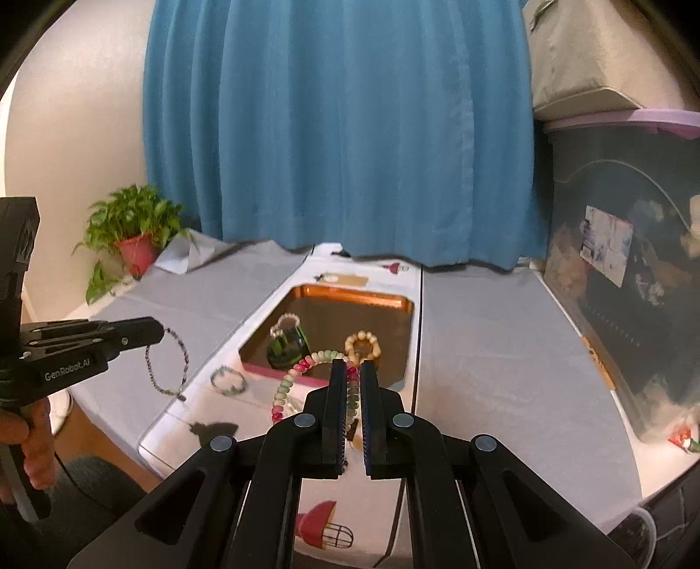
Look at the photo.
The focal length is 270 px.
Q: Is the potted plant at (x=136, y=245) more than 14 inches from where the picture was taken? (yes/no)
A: yes
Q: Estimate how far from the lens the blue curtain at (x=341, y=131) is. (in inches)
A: It's roughly 22.9 inches from the lens.
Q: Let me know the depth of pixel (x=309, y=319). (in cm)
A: It's 49.2 centimeters away.
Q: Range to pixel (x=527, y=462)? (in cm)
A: Around 21.4 centimeters.
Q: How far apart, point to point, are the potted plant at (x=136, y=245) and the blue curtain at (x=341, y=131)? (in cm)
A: Close to 67.2 centimeters.
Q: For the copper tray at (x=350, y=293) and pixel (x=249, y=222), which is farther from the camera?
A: Pixel (x=249, y=222) is farther.
